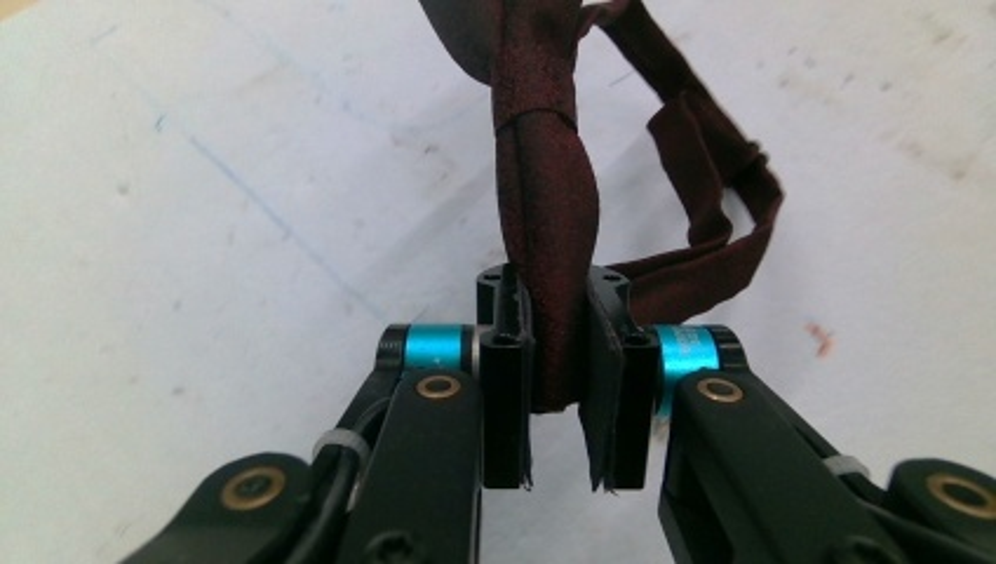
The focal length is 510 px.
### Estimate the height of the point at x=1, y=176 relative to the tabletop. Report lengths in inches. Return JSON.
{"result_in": 0.0}

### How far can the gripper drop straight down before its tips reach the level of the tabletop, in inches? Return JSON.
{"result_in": 2.1}

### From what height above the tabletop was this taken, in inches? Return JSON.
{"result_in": 6.3}

